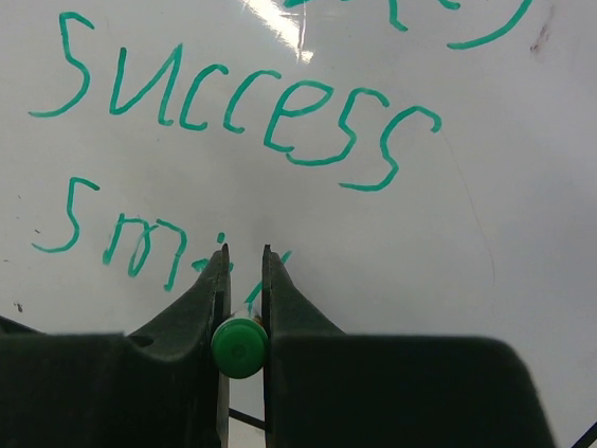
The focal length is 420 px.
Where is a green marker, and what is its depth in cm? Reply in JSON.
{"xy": [238, 339], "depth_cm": 7.6}
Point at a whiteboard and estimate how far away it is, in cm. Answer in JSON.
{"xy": [373, 113], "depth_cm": 16.5}
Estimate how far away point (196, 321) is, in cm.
9.0
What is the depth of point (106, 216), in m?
0.200
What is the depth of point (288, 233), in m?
0.189
